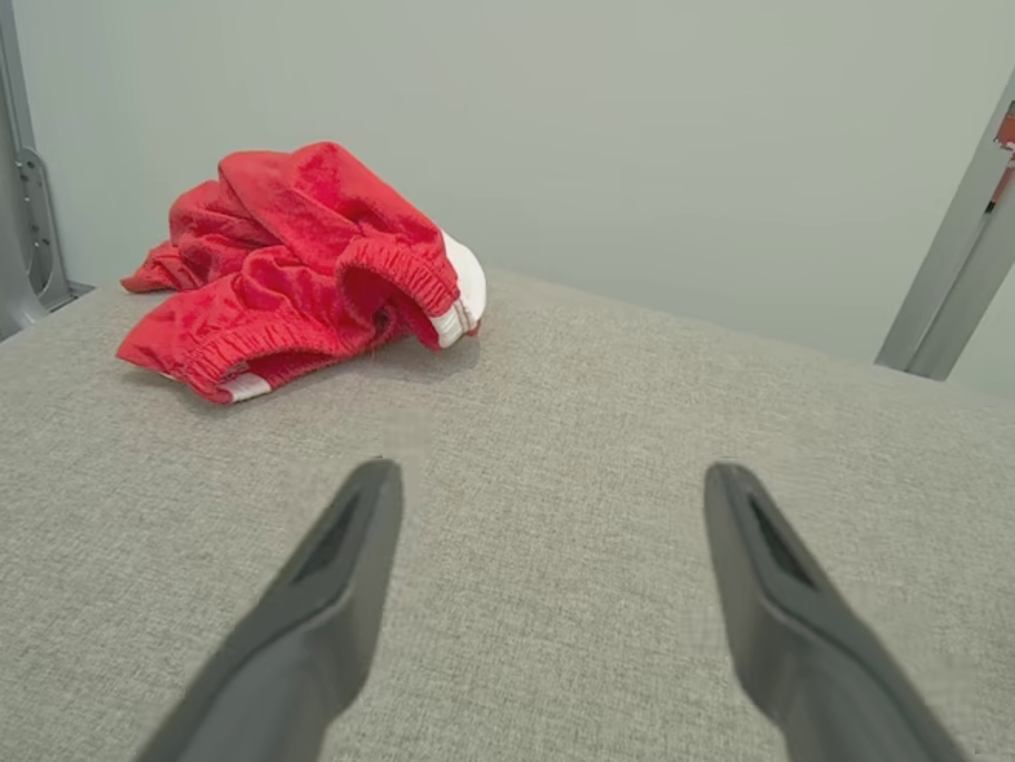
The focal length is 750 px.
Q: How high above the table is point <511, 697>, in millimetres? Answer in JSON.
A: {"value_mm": 0}
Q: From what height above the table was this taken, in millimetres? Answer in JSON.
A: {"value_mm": 203}
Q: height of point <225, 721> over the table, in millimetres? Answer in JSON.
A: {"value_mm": 137}
